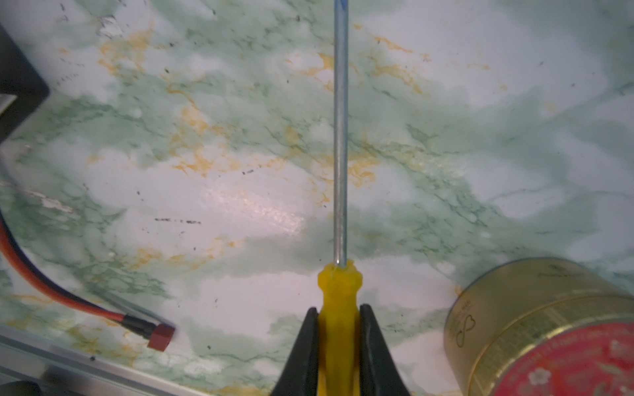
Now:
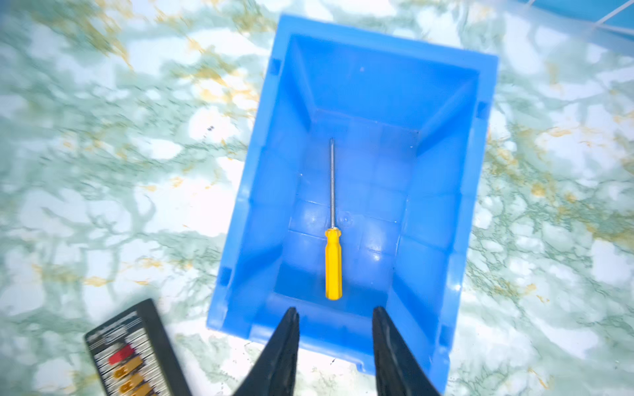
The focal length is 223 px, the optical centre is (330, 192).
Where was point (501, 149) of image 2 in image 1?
out of view
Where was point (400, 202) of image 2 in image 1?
out of view
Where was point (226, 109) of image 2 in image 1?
out of view
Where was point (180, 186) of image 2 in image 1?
out of view
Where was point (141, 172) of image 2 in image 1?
out of view
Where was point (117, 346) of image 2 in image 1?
out of view
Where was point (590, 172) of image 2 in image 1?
out of view
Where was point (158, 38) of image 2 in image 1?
out of view
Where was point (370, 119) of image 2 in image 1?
out of view
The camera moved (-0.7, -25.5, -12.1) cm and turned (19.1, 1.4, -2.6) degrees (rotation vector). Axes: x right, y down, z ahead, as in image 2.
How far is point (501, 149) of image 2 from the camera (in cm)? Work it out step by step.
In image 1: out of view, so can't triangulate
Estimated depth ≈ 25.3 cm
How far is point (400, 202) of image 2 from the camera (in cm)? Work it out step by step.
In image 1: out of view, so can't triangulate
Estimated depth ≈ 25.1 cm
